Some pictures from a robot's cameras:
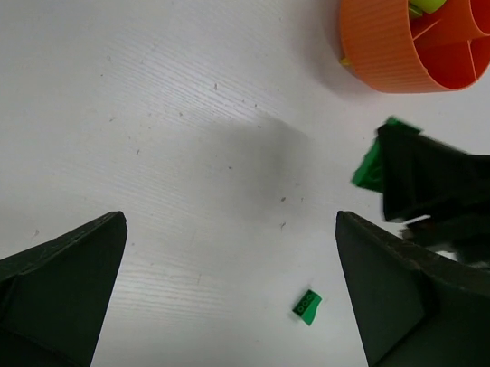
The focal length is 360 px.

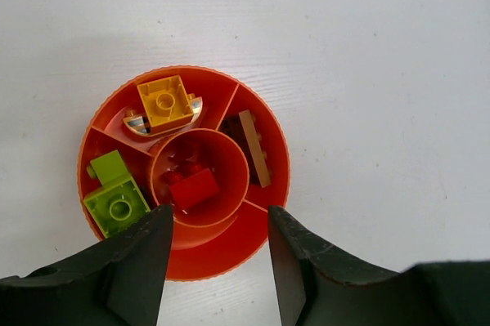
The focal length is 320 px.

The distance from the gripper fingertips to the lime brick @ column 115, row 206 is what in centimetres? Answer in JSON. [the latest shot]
{"estimate_cm": 8.3}

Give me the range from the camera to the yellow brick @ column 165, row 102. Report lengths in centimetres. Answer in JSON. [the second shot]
{"estimate_cm": 23.1}

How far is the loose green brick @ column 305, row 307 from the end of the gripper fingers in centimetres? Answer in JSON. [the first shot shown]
{"estimate_cm": 27.9}

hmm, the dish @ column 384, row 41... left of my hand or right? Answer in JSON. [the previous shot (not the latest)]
{"estimate": "right"}

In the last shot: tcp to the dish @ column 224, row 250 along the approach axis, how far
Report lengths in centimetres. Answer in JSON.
{"estimate_cm": 3.7}

